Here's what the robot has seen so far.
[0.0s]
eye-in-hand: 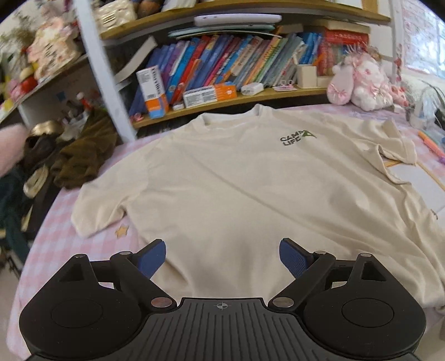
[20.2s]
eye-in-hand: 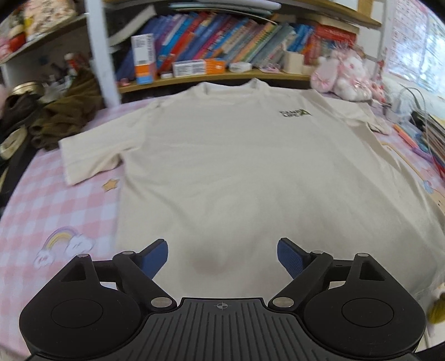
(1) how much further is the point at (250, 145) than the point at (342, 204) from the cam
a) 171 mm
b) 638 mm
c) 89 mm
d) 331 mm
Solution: c
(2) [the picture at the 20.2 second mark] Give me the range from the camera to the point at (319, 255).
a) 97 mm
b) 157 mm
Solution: a
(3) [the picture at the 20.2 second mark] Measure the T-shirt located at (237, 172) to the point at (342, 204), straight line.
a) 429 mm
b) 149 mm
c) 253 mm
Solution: b
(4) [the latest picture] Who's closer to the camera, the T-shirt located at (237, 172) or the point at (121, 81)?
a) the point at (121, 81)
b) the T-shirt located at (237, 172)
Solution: b
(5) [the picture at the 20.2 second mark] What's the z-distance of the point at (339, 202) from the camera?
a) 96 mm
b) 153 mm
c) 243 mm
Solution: c
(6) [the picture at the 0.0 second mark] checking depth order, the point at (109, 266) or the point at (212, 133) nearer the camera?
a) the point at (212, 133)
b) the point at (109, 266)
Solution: b
